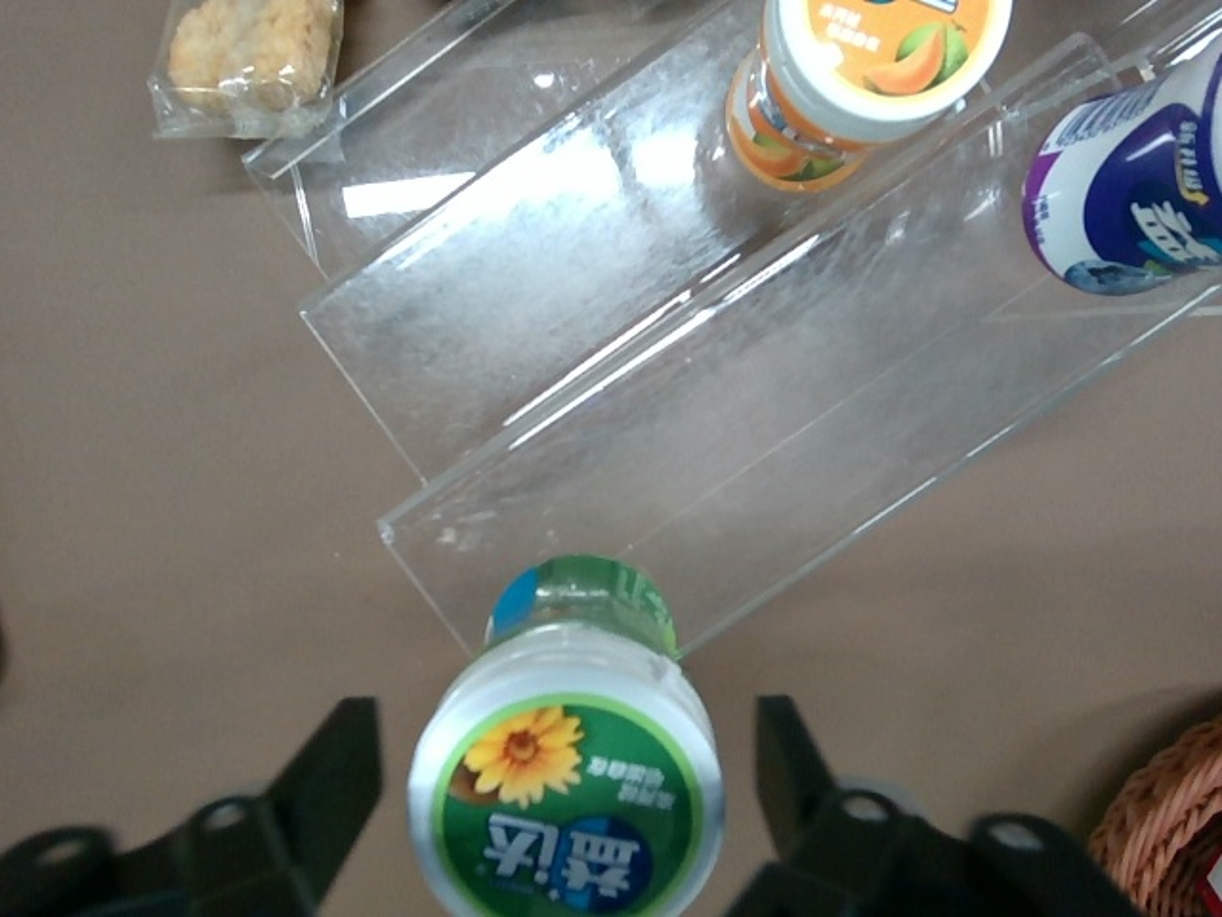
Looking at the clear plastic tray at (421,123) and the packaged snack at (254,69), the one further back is the clear plastic tray.
